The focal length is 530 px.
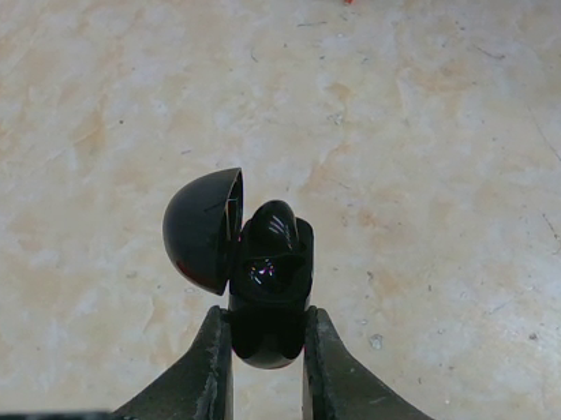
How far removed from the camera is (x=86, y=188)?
1.384 ft

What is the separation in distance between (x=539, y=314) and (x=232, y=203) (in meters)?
0.25

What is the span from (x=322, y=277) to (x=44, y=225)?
225mm

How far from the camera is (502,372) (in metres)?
0.30

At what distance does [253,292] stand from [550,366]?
24.0 centimetres

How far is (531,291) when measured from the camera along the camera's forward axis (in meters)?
0.32

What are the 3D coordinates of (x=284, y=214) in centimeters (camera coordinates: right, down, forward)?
(0.1, 0.2, 14.6)

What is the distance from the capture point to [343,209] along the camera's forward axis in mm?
369

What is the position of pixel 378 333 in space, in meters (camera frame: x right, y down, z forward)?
(0.060, 0.076, 0.323)

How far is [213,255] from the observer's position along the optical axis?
12.4cm

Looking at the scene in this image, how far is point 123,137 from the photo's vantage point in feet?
1.44

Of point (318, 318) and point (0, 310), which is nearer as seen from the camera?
point (318, 318)

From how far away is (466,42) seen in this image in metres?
0.42

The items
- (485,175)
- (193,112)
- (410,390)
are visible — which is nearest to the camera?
(410,390)

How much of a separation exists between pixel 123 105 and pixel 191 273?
0.36m

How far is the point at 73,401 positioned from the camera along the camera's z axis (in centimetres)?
34.0

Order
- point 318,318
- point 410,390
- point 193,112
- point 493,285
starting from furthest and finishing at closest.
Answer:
1. point 193,112
2. point 493,285
3. point 410,390
4. point 318,318

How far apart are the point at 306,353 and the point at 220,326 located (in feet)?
0.08

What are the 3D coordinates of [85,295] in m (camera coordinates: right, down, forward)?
(-0.140, 0.061, 0.376)

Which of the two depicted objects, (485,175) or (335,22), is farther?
(335,22)

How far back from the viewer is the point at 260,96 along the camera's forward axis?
43.1 cm

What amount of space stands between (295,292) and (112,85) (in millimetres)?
392

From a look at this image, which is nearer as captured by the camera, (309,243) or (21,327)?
(309,243)
